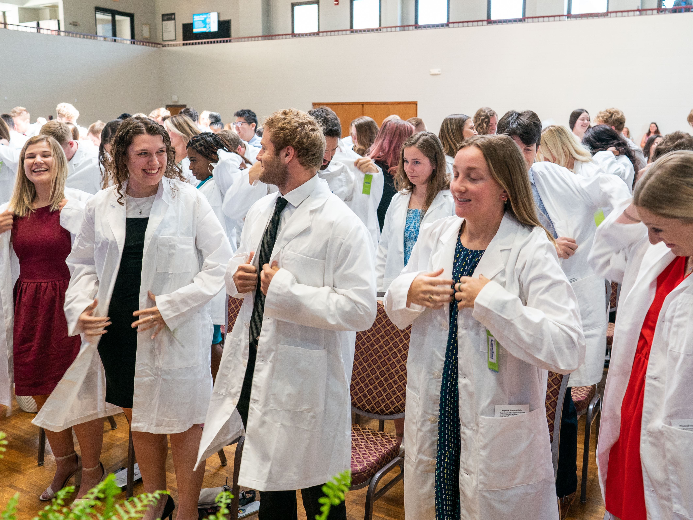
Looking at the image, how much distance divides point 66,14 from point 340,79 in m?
7.49

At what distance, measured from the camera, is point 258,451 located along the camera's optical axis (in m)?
1.93

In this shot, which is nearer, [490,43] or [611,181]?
[611,181]

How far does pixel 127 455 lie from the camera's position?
3306 millimetres

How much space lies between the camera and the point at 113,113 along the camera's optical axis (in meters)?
15.3

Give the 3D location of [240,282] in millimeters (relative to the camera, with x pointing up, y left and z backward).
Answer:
(-73, 346, -1954)

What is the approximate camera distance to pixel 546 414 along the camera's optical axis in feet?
6.32

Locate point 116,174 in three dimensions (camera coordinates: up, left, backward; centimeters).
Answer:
(35, 93, -241)

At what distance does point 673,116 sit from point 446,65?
14.4 feet

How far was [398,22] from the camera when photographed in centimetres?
1393

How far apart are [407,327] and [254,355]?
0.72 m

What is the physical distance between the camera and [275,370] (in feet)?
6.40

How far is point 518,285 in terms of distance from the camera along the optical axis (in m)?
1.67

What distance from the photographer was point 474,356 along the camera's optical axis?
167 centimetres

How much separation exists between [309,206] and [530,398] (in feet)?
3.01

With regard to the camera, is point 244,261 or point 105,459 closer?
point 244,261

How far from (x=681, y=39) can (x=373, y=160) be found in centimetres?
868

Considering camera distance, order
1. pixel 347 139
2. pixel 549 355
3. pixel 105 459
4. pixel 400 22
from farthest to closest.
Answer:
1. pixel 400 22
2. pixel 347 139
3. pixel 105 459
4. pixel 549 355

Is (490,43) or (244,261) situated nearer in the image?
(244,261)

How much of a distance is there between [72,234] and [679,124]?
419 inches

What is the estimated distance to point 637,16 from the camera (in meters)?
10.5

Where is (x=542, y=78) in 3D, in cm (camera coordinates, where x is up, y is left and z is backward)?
(346, -373, -1144)

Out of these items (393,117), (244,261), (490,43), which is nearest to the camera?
(244,261)
